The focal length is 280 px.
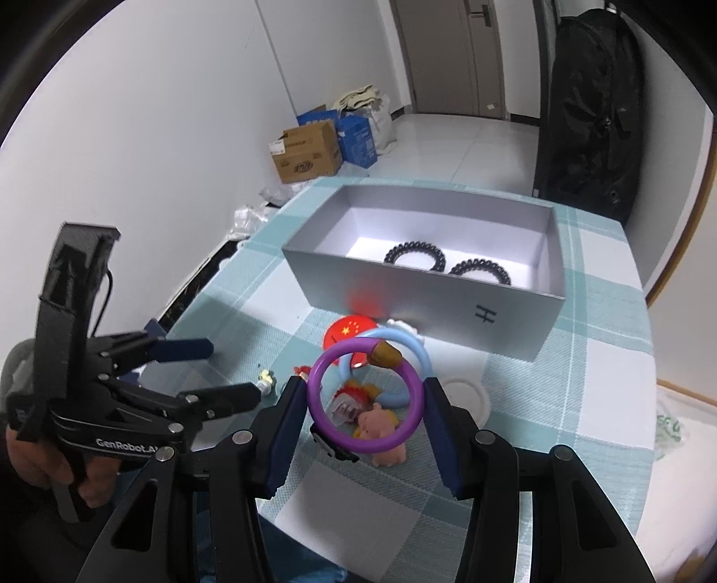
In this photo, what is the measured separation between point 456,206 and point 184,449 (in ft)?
0.78

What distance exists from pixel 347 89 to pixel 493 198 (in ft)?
5.91

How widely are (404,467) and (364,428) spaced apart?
34 millimetres

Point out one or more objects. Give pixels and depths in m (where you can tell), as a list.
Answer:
- open grey box (421,305): 0.164 m
- purple bracelet (365,395)
- pink pig charm (381,426): 0.136 m

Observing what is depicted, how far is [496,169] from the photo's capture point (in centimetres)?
114.6

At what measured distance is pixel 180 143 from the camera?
0.71 metres

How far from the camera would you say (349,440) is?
10.3cm

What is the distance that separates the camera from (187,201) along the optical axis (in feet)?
2.73

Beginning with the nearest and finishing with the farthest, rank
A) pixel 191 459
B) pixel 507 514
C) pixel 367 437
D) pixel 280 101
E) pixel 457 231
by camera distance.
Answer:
pixel 507 514 → pixel 191 459 → pixel 367 437 → pixel 457 231 → pixel 280 101

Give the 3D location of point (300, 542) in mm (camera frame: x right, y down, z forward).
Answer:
(-37, 134, 116)

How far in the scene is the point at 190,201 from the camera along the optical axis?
84.2 centimetres

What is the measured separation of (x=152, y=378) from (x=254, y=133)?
1.17m

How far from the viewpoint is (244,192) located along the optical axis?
3.426 feet

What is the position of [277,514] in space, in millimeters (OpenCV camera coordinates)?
(-53, 122, 128)

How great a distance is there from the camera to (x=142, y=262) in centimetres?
74.7

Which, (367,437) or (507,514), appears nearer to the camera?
(507,514)

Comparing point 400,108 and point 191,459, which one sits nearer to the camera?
point 191,459

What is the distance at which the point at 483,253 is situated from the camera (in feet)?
0.73
